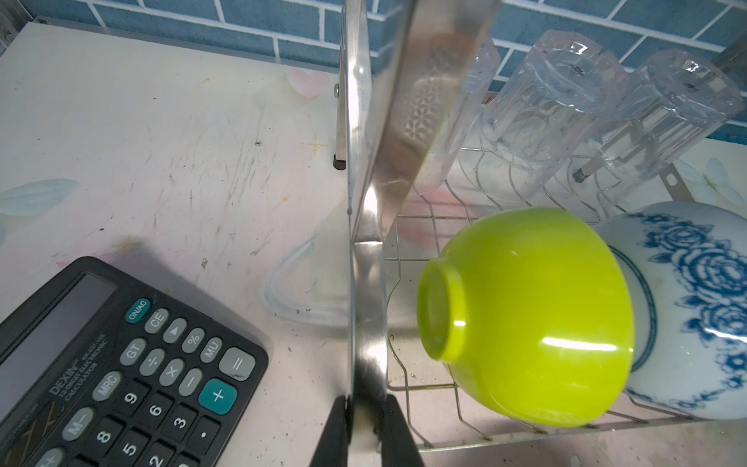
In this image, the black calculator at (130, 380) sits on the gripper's left.
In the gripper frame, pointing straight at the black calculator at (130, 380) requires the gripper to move down.
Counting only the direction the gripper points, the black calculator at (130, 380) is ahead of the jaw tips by 6.1 centimeters.
